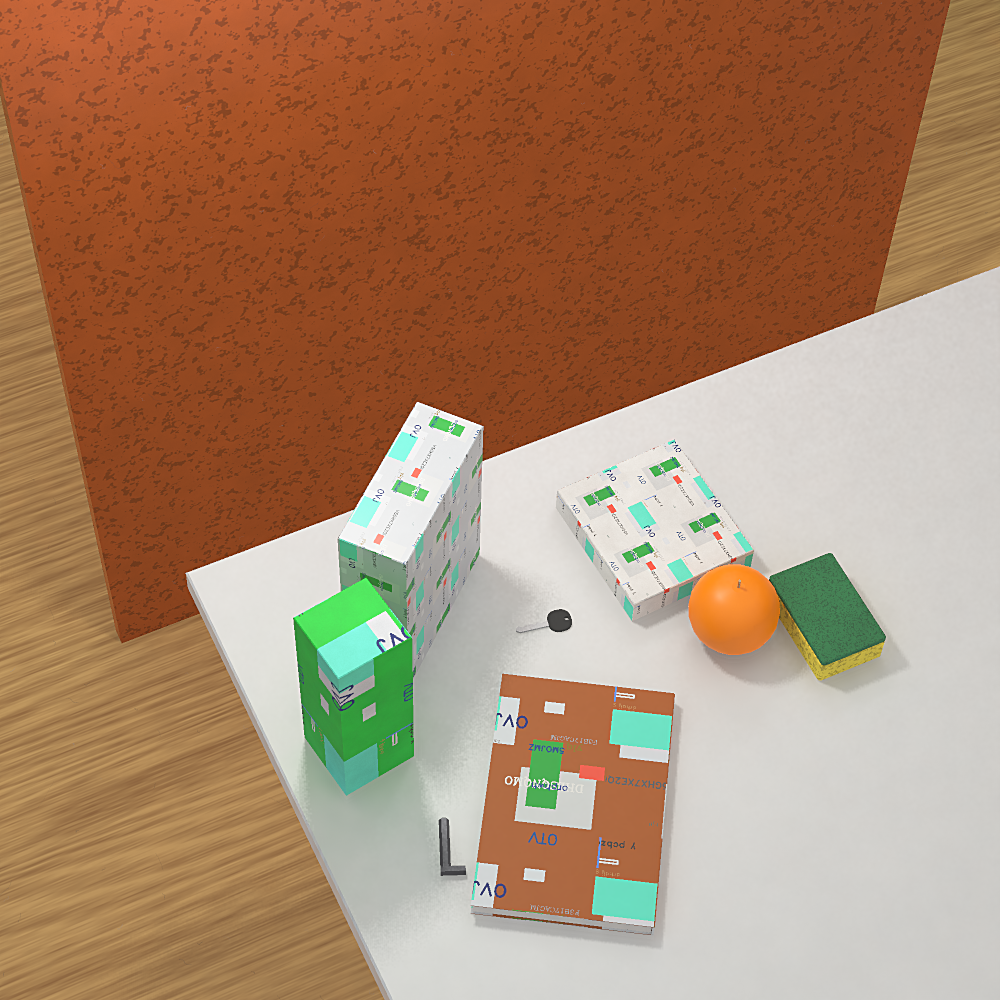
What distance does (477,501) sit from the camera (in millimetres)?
2065

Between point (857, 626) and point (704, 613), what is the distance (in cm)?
14.2

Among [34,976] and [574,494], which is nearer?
[574,494]

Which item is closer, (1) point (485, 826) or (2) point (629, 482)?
(1) point (485, 826)

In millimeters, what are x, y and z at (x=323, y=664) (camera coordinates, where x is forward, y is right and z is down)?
(1860, -142, 132)

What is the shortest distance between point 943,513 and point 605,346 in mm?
697

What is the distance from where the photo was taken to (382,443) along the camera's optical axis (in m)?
2.737

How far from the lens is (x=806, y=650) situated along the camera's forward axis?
2.082 meters

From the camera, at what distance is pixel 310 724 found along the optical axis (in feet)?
6.545

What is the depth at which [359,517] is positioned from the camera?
1.928 meters

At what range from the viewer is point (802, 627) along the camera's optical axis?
6.810 feet

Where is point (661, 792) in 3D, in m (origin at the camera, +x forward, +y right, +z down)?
(1.997, 0.139, 0.252)

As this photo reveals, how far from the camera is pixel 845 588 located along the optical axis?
2100 millimetres

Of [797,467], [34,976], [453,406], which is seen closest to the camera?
[797,467]

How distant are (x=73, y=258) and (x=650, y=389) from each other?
2.952 feet

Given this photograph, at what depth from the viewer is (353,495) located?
9.172ft

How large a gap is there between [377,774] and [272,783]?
0.727m
